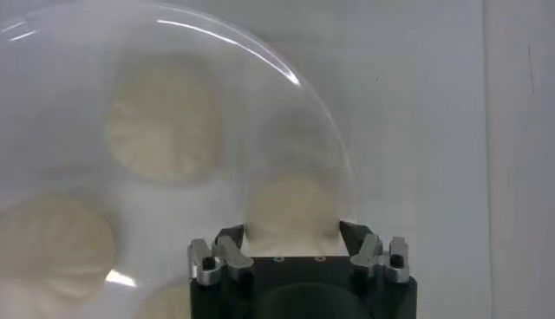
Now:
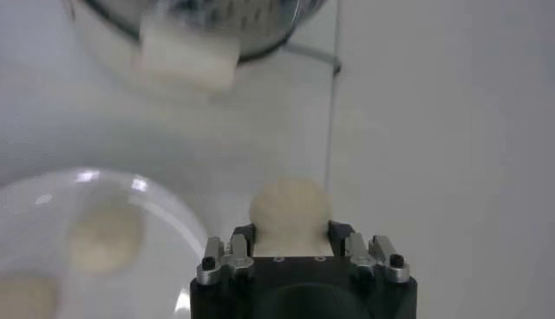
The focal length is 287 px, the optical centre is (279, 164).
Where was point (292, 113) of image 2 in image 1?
out of view
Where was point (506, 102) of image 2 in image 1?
out of view
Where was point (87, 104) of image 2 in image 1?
out of view
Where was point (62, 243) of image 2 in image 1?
[99, 156]
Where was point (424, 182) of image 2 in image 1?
out of view
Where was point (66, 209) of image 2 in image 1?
[91, 99]
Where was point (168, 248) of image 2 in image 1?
[263, 151]
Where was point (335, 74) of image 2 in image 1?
out of view
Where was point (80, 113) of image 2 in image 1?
out of view
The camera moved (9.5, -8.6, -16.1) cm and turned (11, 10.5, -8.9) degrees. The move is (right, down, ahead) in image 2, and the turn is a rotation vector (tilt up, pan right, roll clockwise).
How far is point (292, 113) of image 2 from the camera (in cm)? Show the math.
Match in image 1: out of view, so can't triangulate
Depth by eye ≈ 51.7 cm
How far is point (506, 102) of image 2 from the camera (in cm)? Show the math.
Match in image 1: out of view, so can't triangulate
Depth by eye ≈ 79.8 cm
